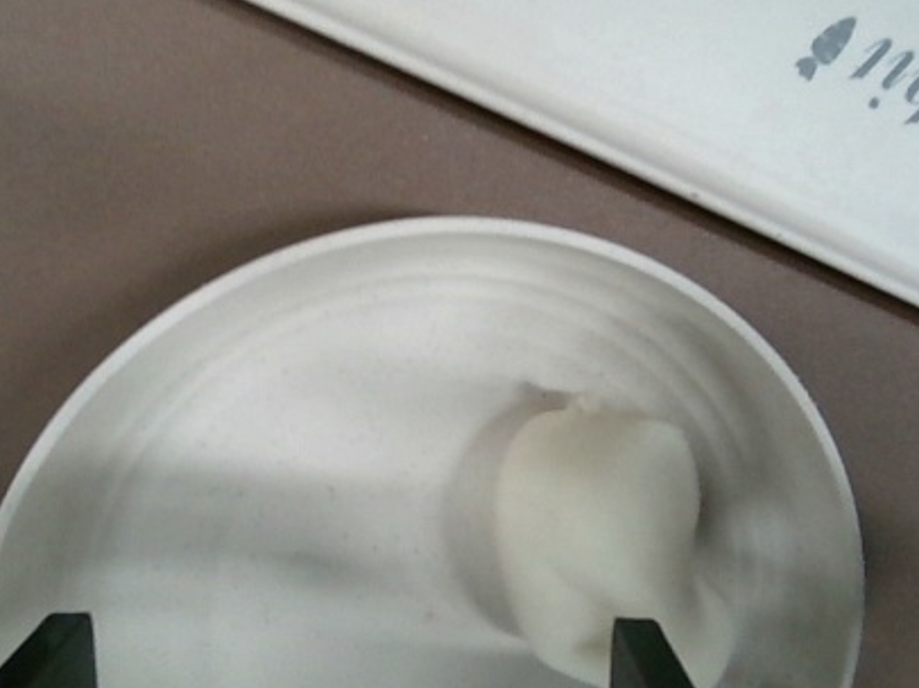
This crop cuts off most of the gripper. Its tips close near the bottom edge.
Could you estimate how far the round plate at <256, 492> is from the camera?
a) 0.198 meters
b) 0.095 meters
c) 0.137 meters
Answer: a
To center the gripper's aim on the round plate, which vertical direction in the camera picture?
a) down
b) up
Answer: b
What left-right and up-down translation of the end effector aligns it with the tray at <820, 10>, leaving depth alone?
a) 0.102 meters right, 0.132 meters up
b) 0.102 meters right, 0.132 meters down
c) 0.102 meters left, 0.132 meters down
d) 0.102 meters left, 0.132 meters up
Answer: a
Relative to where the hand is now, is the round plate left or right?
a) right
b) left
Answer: b
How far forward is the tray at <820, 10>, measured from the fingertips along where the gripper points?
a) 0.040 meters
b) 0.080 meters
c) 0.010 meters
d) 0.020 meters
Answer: a
